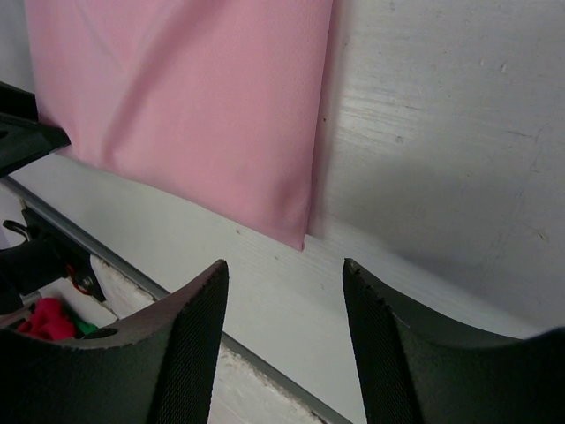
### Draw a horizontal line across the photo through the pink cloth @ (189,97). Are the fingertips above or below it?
In the photo, the fingertips are below the pink cloth @ (189,97).

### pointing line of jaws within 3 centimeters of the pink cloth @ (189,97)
no

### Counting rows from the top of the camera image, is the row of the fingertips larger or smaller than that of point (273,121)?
The row number is larger for the fingertips.

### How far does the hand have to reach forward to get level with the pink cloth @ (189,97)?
Roughly 3 inches ahead of the tips.

